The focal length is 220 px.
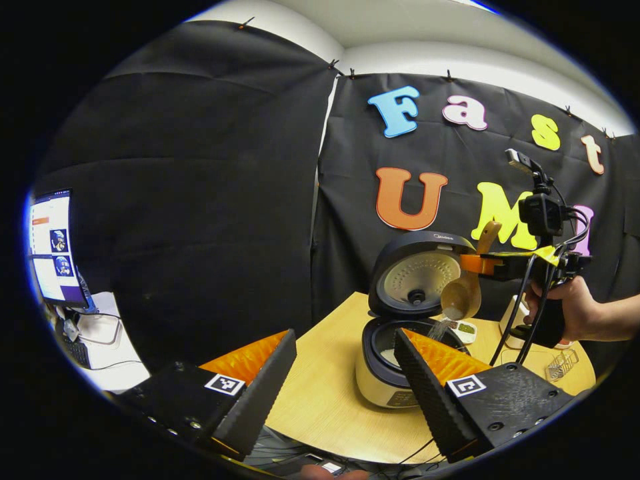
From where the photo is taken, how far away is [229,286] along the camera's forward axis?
759 millimetres

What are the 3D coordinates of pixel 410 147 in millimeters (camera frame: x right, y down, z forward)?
(387, -476, 808)

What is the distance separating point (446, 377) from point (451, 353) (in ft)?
0.086

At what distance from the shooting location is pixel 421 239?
31.1 centimetres

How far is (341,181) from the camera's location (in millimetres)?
944

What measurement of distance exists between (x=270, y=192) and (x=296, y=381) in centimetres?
72.7

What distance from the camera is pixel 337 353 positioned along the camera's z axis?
463 mm

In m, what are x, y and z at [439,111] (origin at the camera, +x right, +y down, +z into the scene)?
(0.529, -0.704, 0.713)

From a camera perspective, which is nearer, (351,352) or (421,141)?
(351,352)

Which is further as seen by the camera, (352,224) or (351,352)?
(352,224)

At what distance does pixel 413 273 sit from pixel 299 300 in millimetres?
786

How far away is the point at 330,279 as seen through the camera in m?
1.038

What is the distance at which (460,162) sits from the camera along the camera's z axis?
2.343 feet

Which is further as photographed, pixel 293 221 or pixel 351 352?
pixel 293 221

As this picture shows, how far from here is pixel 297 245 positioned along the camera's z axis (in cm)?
98.2

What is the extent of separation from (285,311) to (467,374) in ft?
3.312

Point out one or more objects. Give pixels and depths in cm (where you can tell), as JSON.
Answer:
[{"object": "wire chopstick holder", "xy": [561, 363]}, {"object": "wooden spoon", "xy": [462, 297]}, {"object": "rice cooker", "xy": [377, 383], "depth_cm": 26.8}, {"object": "monitor", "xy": [52, 247]}]

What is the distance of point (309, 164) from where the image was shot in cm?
92.4
